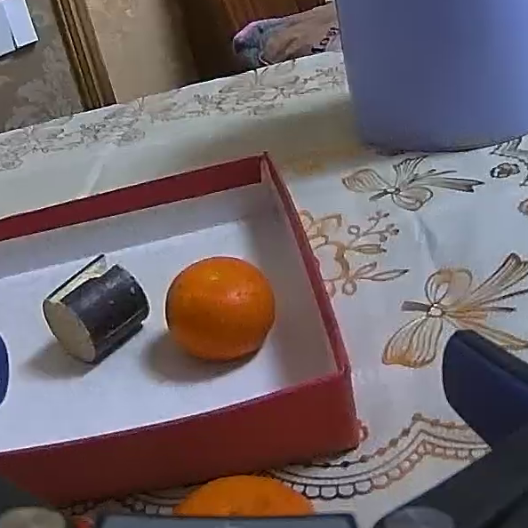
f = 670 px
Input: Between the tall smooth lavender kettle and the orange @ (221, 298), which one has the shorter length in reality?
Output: orange
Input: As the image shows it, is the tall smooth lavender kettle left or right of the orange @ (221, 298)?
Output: right
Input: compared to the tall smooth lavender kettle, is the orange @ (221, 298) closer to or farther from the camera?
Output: closer
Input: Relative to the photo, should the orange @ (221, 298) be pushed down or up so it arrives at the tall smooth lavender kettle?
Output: up
